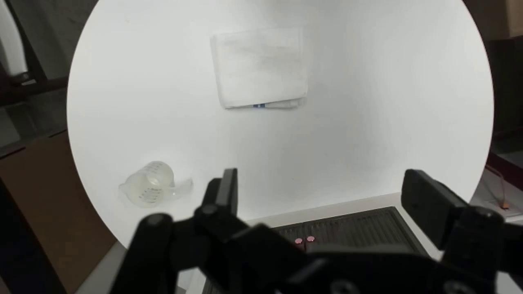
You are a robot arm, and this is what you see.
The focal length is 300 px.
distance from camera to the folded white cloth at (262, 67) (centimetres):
57.8
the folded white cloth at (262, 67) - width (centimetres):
18.1
